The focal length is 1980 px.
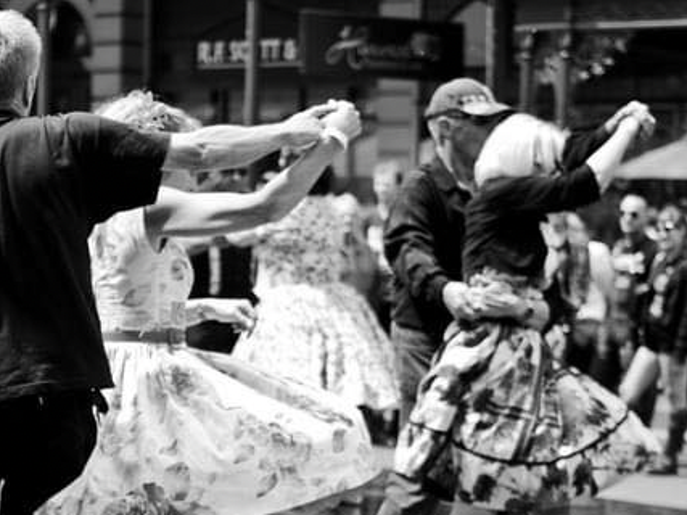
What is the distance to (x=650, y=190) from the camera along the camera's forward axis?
76.1 ft

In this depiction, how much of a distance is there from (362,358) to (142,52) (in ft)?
48.7

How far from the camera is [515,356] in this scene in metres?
6.66

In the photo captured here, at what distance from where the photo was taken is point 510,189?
6.60 metres

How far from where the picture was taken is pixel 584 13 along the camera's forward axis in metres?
18.1

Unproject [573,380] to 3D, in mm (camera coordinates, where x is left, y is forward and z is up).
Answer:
(-780, 6768, -418)

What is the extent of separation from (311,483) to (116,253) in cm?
99

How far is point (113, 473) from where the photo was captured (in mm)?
6187

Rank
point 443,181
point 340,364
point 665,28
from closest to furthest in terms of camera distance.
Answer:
point 443,181 < point 340,364 < point 665,28

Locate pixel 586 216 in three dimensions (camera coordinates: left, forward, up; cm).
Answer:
(-201, 1652, 34)

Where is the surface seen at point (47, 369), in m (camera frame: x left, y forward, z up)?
(0.68, 4.53, -0.26)

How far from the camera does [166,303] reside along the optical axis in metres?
6.49

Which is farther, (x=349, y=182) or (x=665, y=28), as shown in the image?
(x=349, y=182)

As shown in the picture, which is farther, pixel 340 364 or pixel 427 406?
pixel 340 364

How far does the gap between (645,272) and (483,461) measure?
242 inches

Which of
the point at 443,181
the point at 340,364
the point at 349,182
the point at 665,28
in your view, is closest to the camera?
the point at 443,181

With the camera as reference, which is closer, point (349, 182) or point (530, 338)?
point (530, 338)

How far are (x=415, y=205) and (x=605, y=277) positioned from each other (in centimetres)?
411

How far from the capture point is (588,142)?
667 centimetres

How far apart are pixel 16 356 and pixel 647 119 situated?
2723 mm

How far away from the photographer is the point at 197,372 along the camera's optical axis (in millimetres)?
6425

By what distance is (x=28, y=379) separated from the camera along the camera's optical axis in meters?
4.50

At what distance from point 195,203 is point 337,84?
18.2 m
